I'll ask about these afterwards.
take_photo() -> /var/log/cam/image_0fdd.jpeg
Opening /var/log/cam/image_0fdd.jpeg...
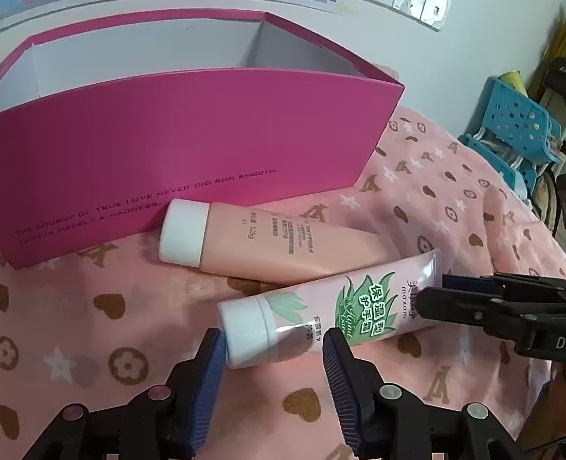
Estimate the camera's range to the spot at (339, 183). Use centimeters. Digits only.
25.6

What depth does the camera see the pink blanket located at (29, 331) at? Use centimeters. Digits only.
11.6

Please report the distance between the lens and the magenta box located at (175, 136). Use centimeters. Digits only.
14.4

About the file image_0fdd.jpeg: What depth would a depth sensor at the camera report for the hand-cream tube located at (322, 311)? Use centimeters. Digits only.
13.6

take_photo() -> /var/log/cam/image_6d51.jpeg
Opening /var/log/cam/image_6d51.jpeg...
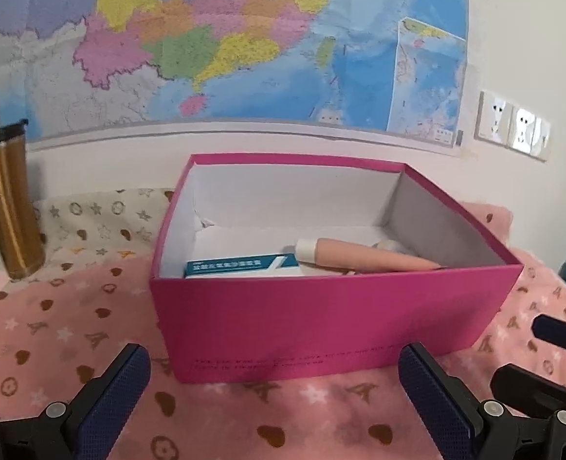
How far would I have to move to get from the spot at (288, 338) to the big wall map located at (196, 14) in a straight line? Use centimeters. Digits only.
39.0

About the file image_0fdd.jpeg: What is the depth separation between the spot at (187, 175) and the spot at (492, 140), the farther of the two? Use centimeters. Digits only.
56.7

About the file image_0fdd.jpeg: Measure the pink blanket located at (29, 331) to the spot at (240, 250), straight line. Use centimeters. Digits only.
13.3

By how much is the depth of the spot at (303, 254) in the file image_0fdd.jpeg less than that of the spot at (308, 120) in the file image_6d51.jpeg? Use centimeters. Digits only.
22.7

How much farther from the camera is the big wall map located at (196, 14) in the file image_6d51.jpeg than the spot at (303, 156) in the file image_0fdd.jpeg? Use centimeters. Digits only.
9.8

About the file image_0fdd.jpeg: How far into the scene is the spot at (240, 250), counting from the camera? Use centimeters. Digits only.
15.7

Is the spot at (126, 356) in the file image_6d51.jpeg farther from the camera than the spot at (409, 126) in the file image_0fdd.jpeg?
no

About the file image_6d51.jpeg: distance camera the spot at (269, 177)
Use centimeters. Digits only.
38.0

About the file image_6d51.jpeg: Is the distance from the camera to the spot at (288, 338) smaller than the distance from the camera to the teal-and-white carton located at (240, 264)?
yes

